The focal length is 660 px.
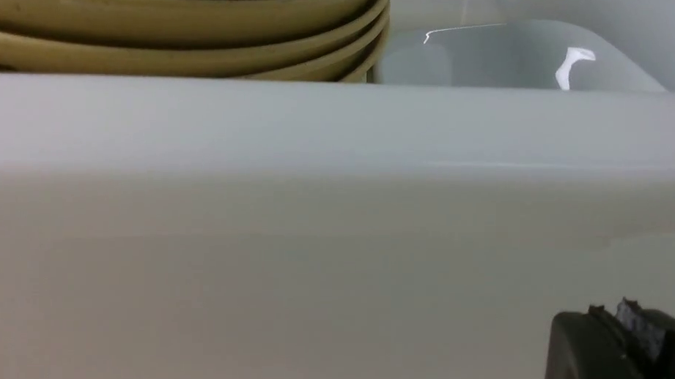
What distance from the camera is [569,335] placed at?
0.352 feet

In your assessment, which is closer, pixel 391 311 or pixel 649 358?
pixel 649 358

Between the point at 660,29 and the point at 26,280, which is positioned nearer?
the point at 26,280

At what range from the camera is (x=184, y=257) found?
168 millimetres

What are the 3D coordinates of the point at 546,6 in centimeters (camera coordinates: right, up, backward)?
(14.1, 12.4, -44.6)

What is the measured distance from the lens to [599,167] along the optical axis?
0.146 metres

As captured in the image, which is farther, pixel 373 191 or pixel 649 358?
pixel 373 191

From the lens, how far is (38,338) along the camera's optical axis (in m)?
0.197

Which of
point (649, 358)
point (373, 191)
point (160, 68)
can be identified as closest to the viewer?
point (649, 358)

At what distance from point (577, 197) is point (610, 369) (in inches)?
2.52

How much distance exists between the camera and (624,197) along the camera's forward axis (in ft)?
0.497

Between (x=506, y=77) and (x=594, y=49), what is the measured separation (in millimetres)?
45

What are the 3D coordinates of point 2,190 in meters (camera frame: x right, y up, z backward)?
(-0.070, 0.000, -0.141)

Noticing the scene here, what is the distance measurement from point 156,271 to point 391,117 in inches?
2.87

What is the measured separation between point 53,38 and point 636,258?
17.2 centimetres

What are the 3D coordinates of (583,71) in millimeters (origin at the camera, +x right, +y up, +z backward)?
(120, 58, -321)

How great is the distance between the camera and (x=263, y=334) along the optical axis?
7.99 inches

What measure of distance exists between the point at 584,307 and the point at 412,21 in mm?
346

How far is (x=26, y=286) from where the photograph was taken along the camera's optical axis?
17.5 cm

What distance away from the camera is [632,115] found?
159 mm

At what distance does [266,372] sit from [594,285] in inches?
4.31

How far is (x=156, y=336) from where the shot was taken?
0.658ft

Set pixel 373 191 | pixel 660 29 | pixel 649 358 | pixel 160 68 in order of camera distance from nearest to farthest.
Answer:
pixel 649 358, pixel 373 191, pixel 160 68, pixel 660 29
